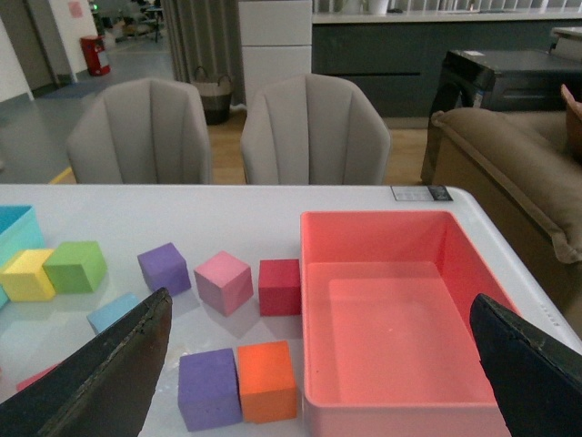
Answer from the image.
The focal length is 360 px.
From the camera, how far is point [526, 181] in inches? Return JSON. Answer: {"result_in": 42.8}
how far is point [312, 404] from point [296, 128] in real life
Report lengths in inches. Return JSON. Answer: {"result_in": 34.2}
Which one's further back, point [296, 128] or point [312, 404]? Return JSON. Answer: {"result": "point [296, 128]"}
